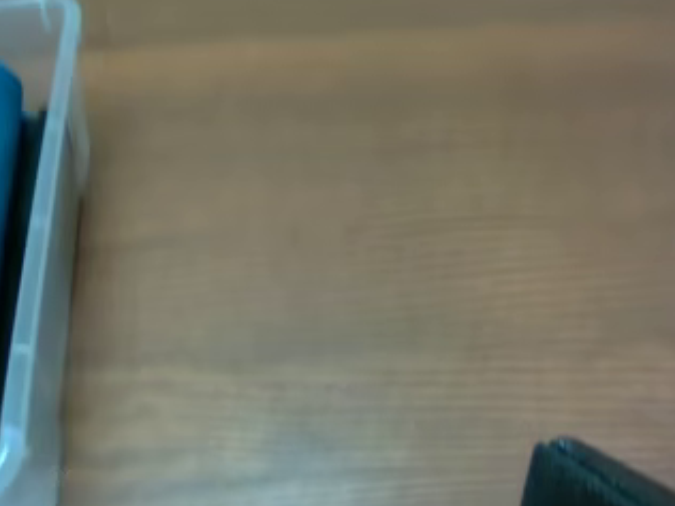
(1) Straight-line distance, the point at (45, 321) to the point at (594, 460)?
1. 11 cm 2. 36 cm 3. 19 cm
Solution: 2
(2) Straight-line distance, the point at (199, 270) to the point at (101, 174)?
1. 65 cm 2. 14 cm 3. 139 cm 4. 30 cm
Solution: 2
(3) Straight-line distance, the point at (257, 276) to the point at (18, 242)?
1. 9 cm 2. 2 cm 3. 5 cm 4. 17 cm
Solution: 4
